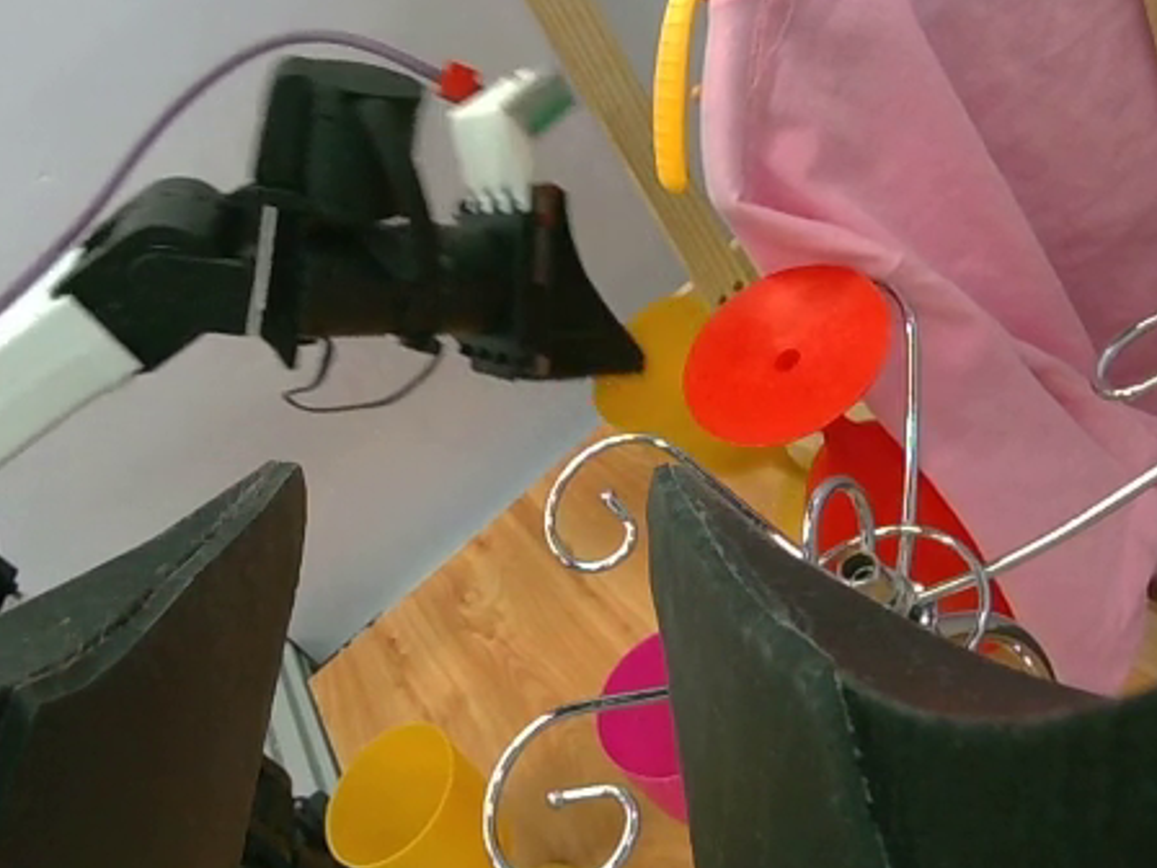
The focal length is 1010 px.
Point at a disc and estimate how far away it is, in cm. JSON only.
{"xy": [791, 350], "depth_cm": 34.5}
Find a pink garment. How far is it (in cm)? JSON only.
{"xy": [933, 99], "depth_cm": 34.9}
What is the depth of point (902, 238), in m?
0.367
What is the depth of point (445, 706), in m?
0.810
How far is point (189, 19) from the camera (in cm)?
78.3
